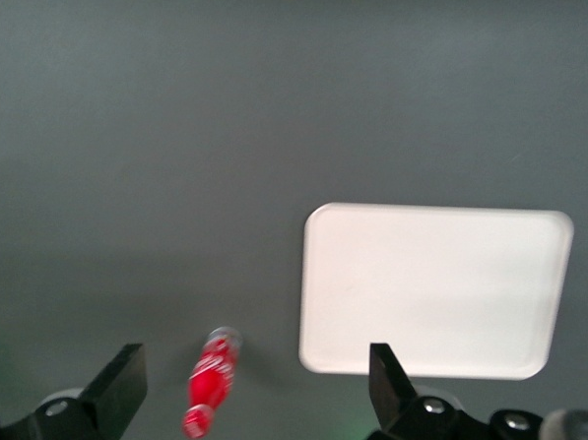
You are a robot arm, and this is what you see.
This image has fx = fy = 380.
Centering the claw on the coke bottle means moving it eight centimetres to the left and twenty centimetres down.
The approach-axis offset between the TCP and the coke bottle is thirty-two centimetres.
